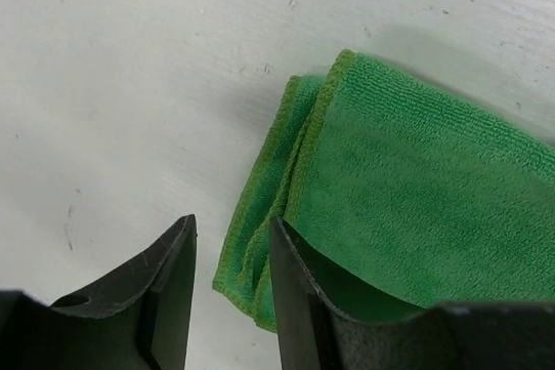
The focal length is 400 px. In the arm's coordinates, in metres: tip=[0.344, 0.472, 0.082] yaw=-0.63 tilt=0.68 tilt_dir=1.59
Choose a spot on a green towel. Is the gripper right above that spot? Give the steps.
Green towel: pixel (413, 186)
Spot straight below the gripper: (276, 184)
Offset right in the image ≈ 0.058 m
Offset up in the image ≈ 0.007 m
Image right, in the arm's axes = (cos(yaw), sin(yaw)) = (cos(-0.63), sin(-0.63)) = (0.808, -0.589)
Image up, in the arm's axes = (-sin(yaw), cos(yaw)) = (0.589, 0.808)
Move = offset right × image right + offset up × image up = 0.058 × (0.808, -0.589) + 0.007 × (0.589, 0.808) = (0.051, -0.029) m
New position = tip + move = (0.344, 0.472) + (0.051, -0.029) = (0.395, 0.443) m
Length of the move = √(0.051² + (-0.029)²) = 0.059 m
Lined up (within 0.02 m)? 0.059 ≥ 0.02, so no
